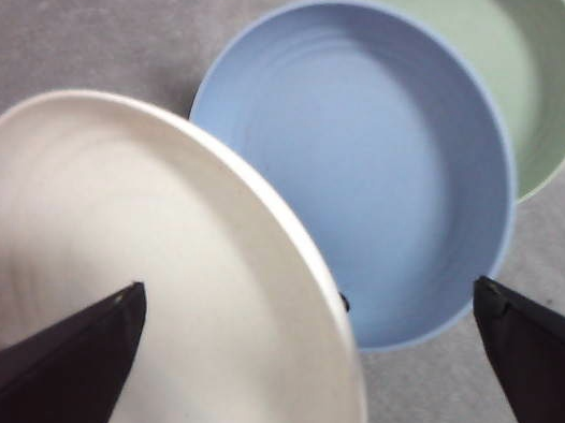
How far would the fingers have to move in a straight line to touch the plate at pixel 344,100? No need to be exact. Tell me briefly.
roughly 0.17m
